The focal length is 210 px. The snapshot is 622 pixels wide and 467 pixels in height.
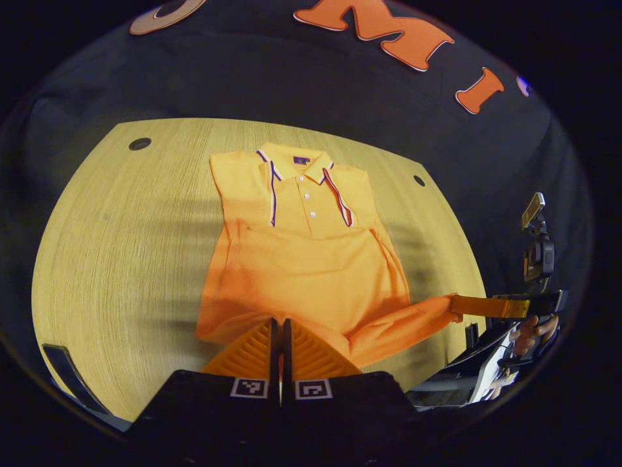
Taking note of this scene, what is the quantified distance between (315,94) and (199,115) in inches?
12.84

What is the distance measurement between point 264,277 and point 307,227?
0.420 ft

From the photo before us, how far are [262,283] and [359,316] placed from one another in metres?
0.163

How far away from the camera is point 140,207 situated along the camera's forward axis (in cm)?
25.9

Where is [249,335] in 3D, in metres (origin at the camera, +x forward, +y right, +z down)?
(0.113, -0.037, 0.074)

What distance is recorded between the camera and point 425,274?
41.3 cm

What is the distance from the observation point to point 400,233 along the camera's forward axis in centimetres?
45.1

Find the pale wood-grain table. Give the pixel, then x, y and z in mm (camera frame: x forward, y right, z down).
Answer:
[126,259], at (208, -262, 40)

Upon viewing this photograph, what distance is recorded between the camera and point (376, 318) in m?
0.304

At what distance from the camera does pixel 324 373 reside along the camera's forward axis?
0.258 feet

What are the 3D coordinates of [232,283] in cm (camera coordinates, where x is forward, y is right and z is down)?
(25.7, -10.4, 7.7)

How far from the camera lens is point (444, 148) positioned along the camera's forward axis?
0.651 m

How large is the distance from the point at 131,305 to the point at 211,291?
0.394ft

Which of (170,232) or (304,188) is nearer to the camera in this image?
(170,232)

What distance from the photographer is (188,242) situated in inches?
10.39

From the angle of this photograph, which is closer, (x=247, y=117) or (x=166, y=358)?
(x=166, y=358)

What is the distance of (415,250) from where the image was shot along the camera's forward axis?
17.41 inches

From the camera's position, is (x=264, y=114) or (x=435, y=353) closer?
(x=435, y=353)
